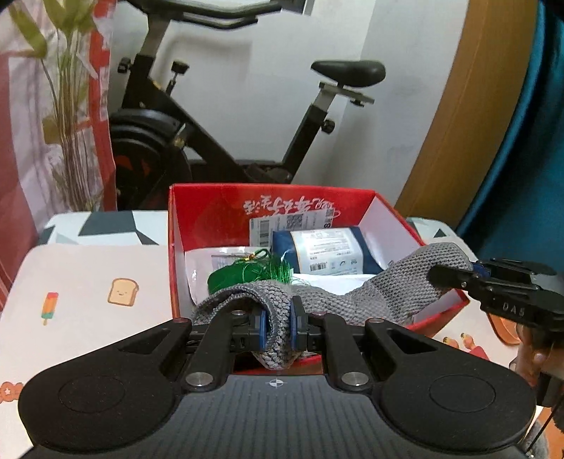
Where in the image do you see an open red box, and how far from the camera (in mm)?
(211, 212), 320 mm

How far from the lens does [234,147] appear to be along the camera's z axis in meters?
1.094

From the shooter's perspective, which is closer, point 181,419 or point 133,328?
point 181,419

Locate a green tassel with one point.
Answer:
[254, 272]

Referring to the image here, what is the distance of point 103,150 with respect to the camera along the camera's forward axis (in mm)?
553

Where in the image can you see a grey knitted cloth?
(356, 299)

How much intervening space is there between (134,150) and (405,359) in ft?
2.857

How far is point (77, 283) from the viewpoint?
278 millimetres

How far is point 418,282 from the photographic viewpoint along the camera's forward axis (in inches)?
8.64

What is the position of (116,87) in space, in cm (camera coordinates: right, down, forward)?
(-52.6, -46.0, 63.0)

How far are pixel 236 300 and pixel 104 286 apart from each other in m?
0.272

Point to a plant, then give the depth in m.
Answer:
(66,116), 0.348 m

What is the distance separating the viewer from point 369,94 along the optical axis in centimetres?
91.1

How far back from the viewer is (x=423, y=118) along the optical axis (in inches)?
25.78

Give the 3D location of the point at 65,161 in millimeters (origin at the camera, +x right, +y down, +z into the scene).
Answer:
(-428, -140, 379)

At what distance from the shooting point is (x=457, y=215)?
0.811m

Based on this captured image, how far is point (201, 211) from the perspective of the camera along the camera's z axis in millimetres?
313

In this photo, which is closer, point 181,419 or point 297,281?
point 181,419

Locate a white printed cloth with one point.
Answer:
(88, 290)

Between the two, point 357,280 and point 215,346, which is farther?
point 357,280

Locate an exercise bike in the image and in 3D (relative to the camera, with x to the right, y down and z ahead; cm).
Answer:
[205,144], at (-24.6, -27.6, 80.1)

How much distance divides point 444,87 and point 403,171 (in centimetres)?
30.7

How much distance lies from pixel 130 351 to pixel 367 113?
108.0 cm
